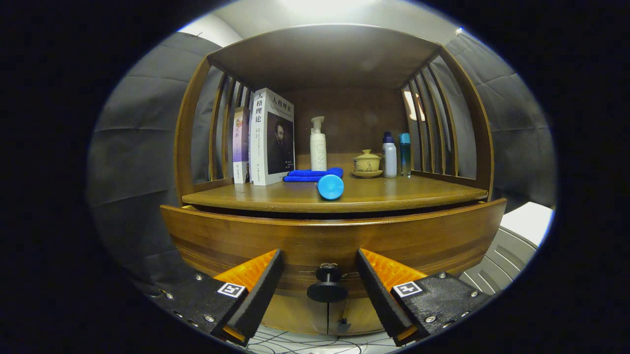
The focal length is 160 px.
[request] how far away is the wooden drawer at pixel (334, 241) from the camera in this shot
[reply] 137 millimeters
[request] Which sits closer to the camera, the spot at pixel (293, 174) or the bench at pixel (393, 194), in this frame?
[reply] the bench at pixel (393, 194)
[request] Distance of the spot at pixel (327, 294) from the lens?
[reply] 100 millimeters
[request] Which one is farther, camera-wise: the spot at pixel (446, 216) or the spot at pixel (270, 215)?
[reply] the spot at pixel (270, 215)
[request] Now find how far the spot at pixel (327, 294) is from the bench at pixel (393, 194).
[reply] 170 millimeters
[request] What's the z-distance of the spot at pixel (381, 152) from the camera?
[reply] 511 millimeters
